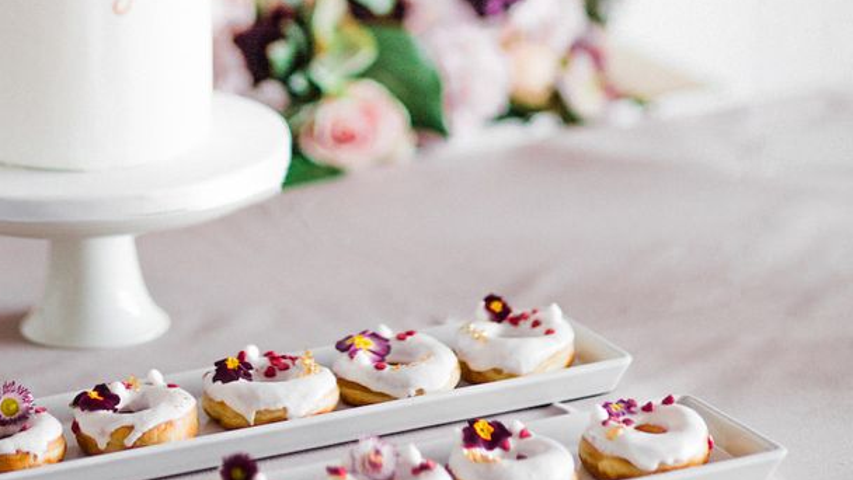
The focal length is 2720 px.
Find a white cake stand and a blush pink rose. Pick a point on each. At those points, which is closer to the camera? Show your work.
White cake stand: at (87, 211), depth ≈ 143.2 cm
Blush pink rose: at (357, 128), depth ≈ 188.4 cm
Compare the depths: 143.2 < 188.4
Closer: white cake stand
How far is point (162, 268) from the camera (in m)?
1.699
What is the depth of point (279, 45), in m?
1.855
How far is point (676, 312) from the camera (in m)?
1.631
